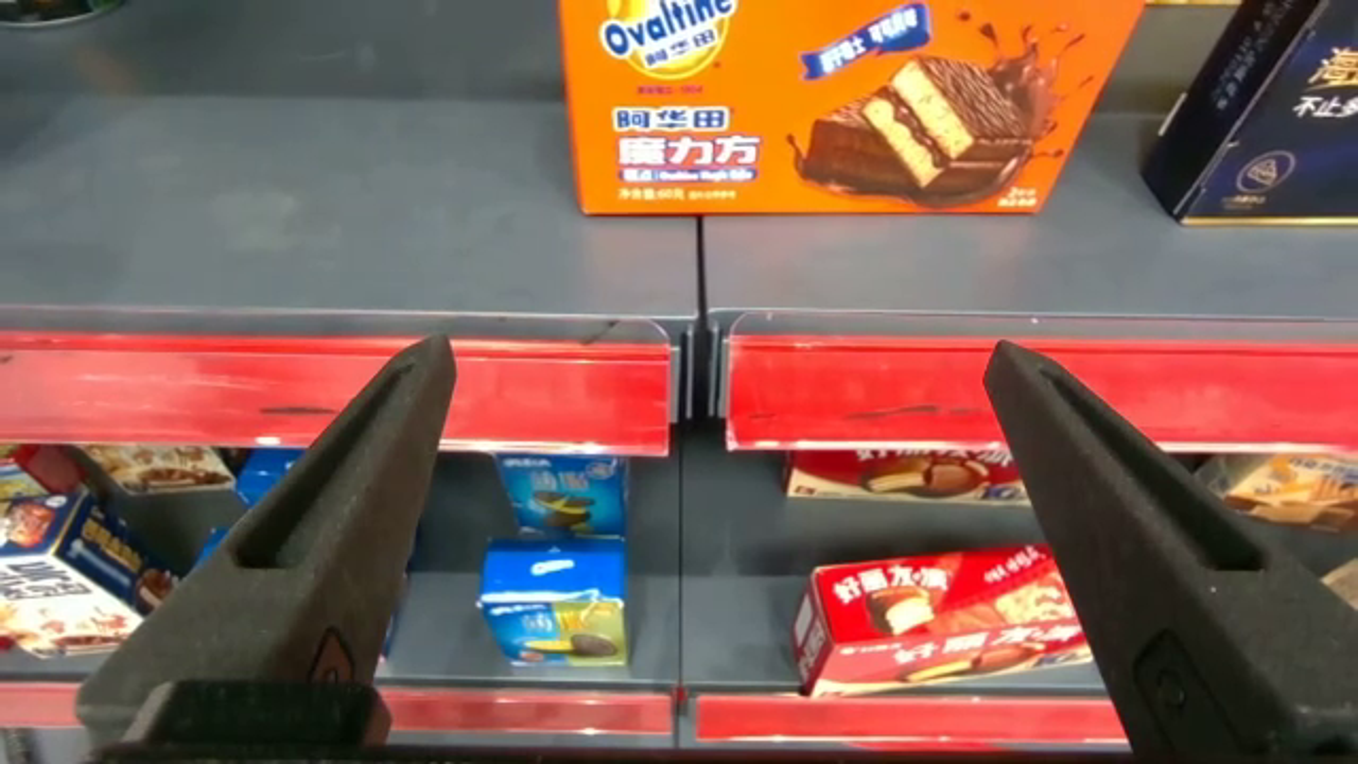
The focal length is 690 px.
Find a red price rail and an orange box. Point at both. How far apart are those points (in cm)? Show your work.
Red price rail: at (100, 389), depth ≈ 23.4 cm
Orange box: at (760, 105), depth ≈ 23.7 cm
Offset across the image ≈ 24.5 cm
Depth offset = 23.7 - 23.4 = 0.3 cm
Straight-line distance = √(offset across the image² + depth offset²) = √(24.5² + 0.3²) = 24.5 cm
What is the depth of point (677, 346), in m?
0.240
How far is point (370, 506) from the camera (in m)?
0.087
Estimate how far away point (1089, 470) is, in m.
0.093
